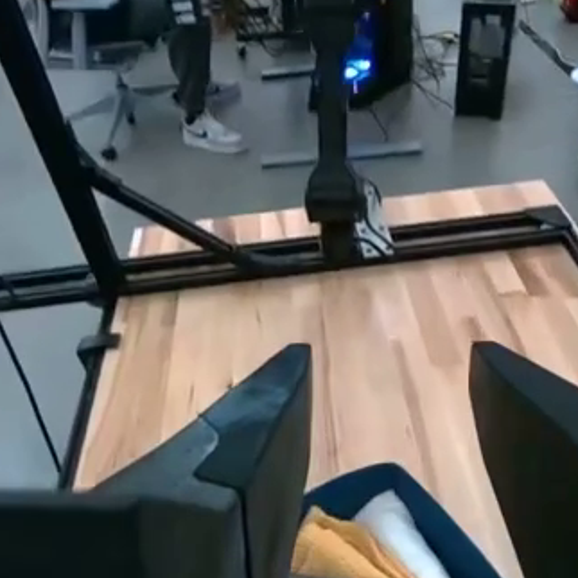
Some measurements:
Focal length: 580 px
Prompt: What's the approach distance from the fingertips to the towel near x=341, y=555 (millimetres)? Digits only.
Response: 276

